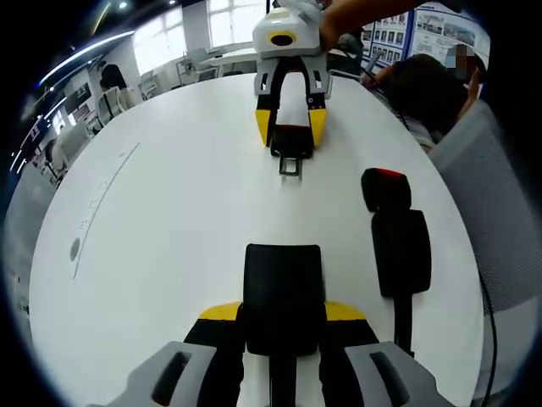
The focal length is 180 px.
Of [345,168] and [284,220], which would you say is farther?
[345,168]

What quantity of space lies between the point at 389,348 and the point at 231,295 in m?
0.114

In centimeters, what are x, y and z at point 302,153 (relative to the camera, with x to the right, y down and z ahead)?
(2.7, -7.3, 19.7)

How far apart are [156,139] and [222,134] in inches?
6.02

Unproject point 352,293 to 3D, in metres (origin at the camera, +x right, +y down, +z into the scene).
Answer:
(0.058, 0.061, 0.125)

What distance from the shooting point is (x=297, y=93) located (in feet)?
1.106

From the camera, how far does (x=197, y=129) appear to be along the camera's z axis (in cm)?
26.2

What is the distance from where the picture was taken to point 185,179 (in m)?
0.196

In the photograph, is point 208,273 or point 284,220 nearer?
point 208,273

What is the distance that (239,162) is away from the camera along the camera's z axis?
207 mm

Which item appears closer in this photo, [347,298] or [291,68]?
[347,298]

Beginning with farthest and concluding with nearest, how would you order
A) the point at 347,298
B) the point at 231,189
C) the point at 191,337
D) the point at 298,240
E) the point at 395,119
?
the point at 395,119 > the point at 231,189 > the point at 298,240 > the point at 347,298 > the point at 191,337

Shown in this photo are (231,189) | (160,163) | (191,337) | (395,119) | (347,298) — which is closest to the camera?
(191,337)

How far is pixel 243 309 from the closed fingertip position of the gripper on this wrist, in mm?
33

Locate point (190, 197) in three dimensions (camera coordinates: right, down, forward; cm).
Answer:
(-9.9, -2.1, 18.0)

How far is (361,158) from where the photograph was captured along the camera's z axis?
210 mm

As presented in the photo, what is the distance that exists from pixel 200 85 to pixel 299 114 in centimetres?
45.7

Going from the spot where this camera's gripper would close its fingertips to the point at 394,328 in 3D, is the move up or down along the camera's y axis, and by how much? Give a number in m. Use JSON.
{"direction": "down", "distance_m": 0.034}

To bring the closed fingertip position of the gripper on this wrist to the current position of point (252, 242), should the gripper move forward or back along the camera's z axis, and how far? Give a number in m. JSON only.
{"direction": "forward", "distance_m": 0.036}

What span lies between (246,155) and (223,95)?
0.281 metres

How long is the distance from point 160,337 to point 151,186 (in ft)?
0.604

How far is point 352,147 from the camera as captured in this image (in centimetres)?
22.2

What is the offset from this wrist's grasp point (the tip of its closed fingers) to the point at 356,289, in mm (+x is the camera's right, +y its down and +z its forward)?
(59, 0, 11)

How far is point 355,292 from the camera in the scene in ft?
0.412

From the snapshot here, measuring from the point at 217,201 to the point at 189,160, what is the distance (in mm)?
94

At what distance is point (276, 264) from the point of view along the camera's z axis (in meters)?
0.106

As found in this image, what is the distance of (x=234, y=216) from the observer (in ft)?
0.544
